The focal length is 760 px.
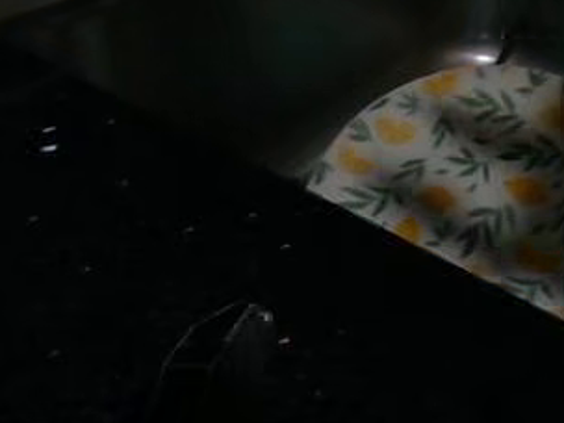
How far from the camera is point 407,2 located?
0.623 metres

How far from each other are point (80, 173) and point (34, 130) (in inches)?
1.33

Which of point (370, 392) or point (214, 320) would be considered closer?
point (214, 320)

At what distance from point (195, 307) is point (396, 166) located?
202mm

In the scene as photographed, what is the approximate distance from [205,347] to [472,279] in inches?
4.79

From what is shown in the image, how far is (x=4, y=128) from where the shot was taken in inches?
10.84

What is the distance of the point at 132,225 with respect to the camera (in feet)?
0.752

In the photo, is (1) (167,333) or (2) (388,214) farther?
(2) (388,214)

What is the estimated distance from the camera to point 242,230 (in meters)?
0.224

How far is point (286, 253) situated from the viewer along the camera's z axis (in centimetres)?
21.5

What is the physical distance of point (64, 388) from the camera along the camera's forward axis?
0.599 ft

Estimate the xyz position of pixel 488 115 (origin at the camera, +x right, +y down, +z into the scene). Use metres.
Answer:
(0.107, -0.050, 0.383)

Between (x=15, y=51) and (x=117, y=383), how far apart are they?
18.7 centimetres

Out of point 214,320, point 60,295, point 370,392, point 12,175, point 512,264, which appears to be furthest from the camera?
point 512,264

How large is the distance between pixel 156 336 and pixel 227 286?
2.3 centimetres

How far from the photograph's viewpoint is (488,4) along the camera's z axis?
65.1 centimetres

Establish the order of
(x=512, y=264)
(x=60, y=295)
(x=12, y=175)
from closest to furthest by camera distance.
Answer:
(x=60, y=295)
(x=12, y=175)
(x=512, y=264)

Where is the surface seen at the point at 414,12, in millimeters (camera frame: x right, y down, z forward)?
(112, -168, 632)

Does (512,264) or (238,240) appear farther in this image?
(512,264)

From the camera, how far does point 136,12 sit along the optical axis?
44.7 cm

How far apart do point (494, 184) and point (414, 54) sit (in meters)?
0.300

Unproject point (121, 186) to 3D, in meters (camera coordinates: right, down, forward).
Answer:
(-0.049, -0.008, 0.245)

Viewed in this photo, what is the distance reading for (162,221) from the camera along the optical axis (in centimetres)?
23.0
